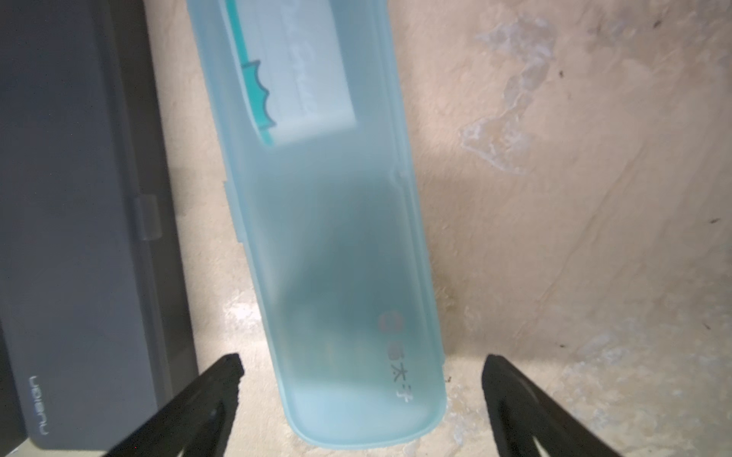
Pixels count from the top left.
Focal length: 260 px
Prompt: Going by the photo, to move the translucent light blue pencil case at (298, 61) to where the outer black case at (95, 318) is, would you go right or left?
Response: left

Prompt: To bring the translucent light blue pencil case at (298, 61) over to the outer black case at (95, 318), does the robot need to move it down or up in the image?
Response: down

